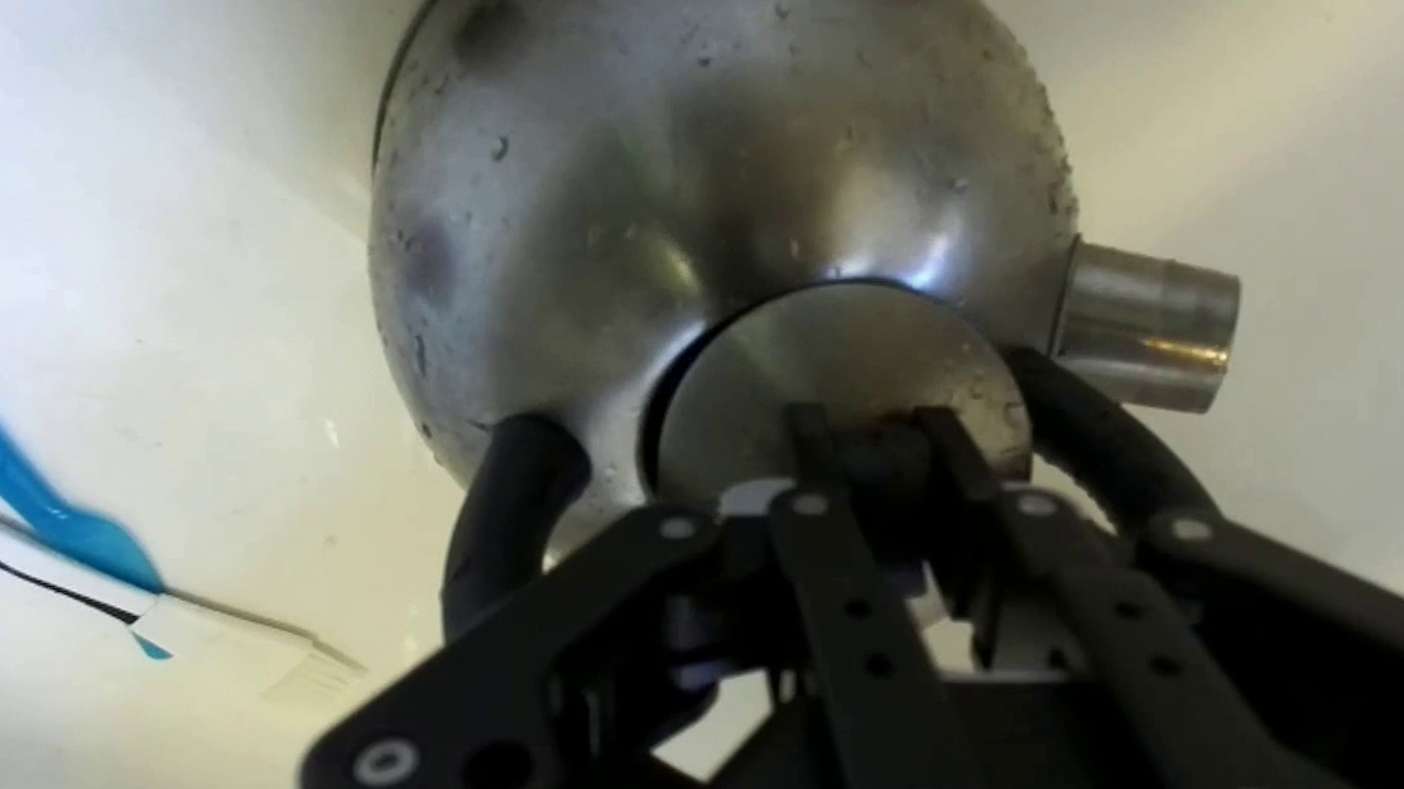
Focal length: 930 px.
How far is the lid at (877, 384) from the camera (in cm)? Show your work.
Actual size ≈ 5.8 cm
Endpoints: (672, 398), (1011, 375)
Apparent size = √((1011 − 672)² + (398 − 375)²) = 340 px
Distance from the camera = focal length × actual size / apparent size = 930 × 5.8 / 340 = 15.9 cm
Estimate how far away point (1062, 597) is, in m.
0.10
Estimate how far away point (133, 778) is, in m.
0.38
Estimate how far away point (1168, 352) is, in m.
0.20
